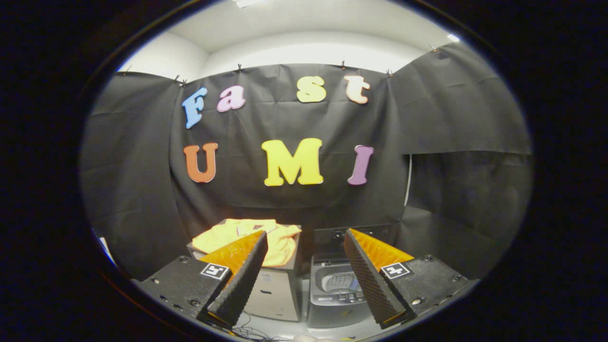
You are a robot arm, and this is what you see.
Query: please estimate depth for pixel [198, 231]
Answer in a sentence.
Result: It's about 98.8 centimeters away.
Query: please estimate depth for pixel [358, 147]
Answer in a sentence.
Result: It's about 96.2 centimeters away.
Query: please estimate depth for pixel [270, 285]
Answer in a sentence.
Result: It's about 38.4 centimeters away.
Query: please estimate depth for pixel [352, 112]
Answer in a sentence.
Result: It's about 92.2 centimeters away.
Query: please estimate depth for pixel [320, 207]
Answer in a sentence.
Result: It's about 102.2 centimeters away.
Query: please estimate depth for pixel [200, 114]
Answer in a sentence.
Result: It's about 87.0 centimeters away.
